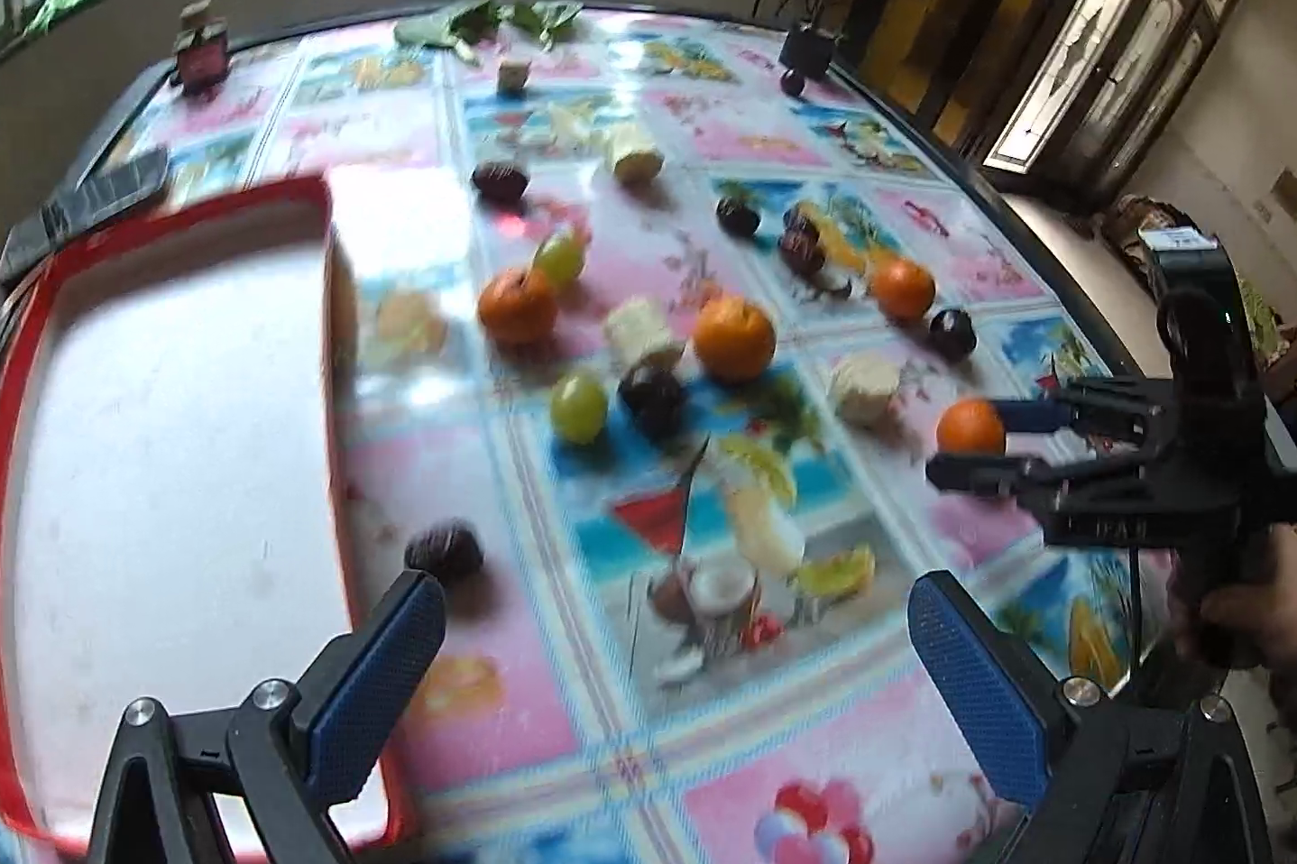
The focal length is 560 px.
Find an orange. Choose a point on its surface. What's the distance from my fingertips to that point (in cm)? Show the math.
Where the fingertips would meet: pixel (678, 558), depth ≈ 13.1 cm
Orange: pixel (731, 330), depth ≈ 22.5 cm
Forward = object depth - fingertip depth = 22.5 - 13.1 = 9.4 cm
Right of the fingertips ≈ 2.2 cm
Down from the fingertips ≈ -6.9 cm
Distance = √(forward² + right² + down²) = √(9.4² + 2.2² + (-6.9)²) = 11.9 cm
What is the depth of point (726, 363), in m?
0.230
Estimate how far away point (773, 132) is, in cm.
40.9
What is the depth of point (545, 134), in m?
0.330
